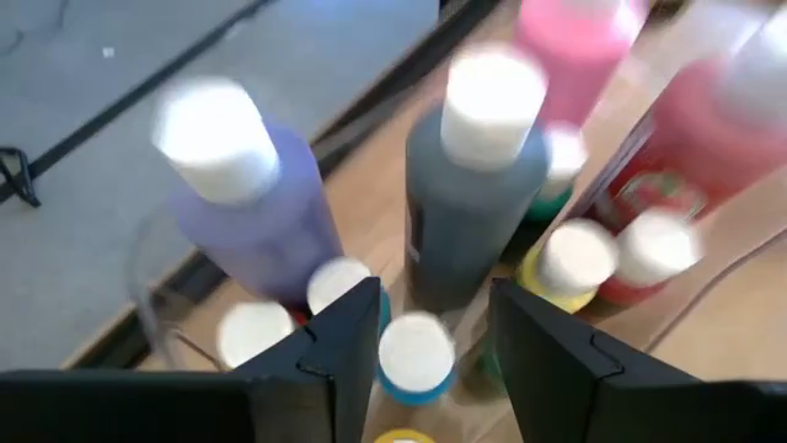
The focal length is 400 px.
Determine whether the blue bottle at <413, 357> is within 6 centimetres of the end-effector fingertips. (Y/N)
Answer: Y.
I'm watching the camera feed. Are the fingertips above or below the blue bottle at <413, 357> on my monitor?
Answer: Above.
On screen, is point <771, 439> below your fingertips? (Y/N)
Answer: Y.
